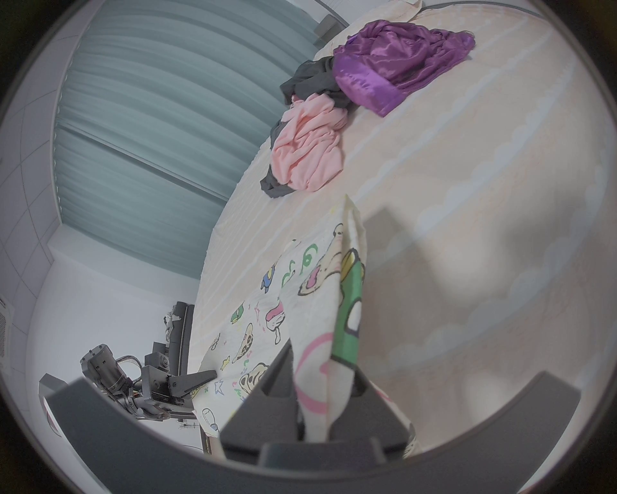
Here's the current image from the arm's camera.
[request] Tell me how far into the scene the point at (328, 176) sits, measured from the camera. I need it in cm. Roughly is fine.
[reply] 23 centimetres
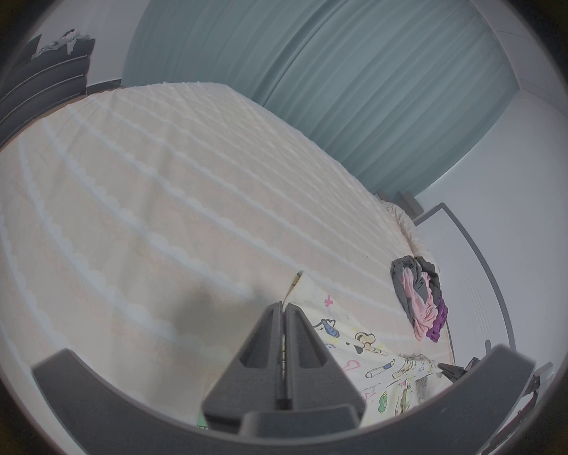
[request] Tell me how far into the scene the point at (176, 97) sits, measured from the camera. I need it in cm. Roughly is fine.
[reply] 35 centimetres
